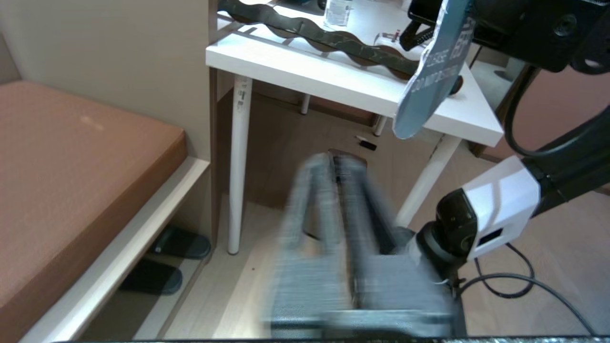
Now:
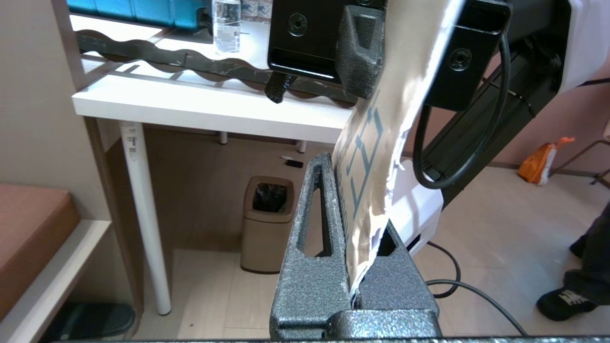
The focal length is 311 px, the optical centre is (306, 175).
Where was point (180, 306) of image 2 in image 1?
[246, 250]
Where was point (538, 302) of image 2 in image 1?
out of view
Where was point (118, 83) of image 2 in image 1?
[240, 42]
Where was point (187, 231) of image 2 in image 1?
[260, 188]
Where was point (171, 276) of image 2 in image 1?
[242, 223]
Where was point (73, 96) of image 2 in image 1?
[206, 48]
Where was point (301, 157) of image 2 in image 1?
[375, 140]
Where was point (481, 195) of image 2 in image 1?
[567, 217]
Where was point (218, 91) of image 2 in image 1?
[322, 61]
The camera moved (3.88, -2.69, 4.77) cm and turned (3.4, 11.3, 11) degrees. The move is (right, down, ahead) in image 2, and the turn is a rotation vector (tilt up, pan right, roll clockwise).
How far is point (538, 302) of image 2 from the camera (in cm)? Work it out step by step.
Match in image 1: out of view, so can't triangulate
Estimated depth ≈ 125.1 cm
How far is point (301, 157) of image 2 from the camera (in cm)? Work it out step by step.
Match in image 1: (375, 140)
Lens distortion: small
With the camera's turn undone = (375, 140) rotated by (-3.4, -11.3, -11) degrees = (307, 153)
Shift in x = 307 − 301 = 6 px, too small to triangulate
Estimated depth ≈ 179.1 cm
